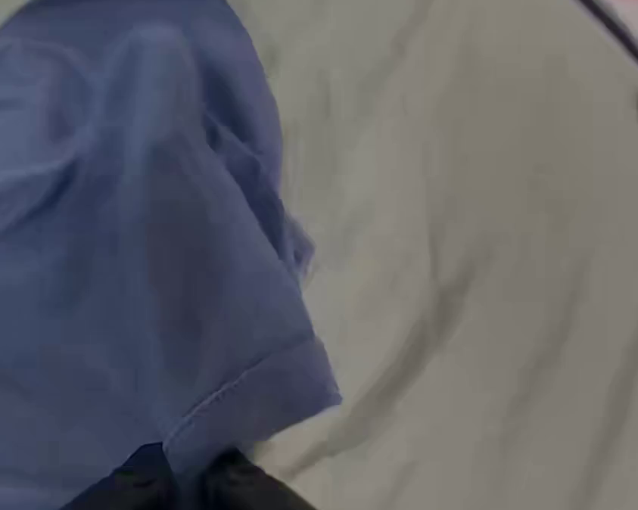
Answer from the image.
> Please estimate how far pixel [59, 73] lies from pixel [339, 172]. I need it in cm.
17.3 cm
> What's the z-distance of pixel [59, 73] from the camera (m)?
0.207 m
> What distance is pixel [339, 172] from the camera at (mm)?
203 mm
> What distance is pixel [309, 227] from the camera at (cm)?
18.9 cm
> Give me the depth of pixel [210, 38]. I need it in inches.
8.9 in
